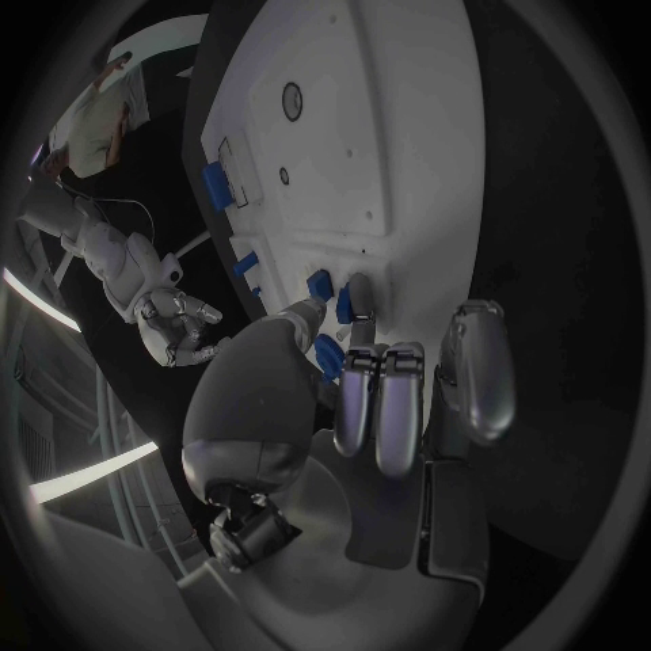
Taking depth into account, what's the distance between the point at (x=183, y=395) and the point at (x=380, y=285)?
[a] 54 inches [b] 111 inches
[a] 54 inches
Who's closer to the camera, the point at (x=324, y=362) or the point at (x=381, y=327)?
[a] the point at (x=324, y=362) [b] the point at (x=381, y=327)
[b] the point at (x=381, y=327)
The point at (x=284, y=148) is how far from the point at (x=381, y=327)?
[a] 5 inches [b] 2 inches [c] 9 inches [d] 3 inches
[a] 5 inches
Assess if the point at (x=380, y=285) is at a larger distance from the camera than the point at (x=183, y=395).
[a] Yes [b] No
[b] No
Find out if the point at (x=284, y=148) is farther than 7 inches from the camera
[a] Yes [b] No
[b] No
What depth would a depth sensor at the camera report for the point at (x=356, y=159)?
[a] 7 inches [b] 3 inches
[b] 3 inches
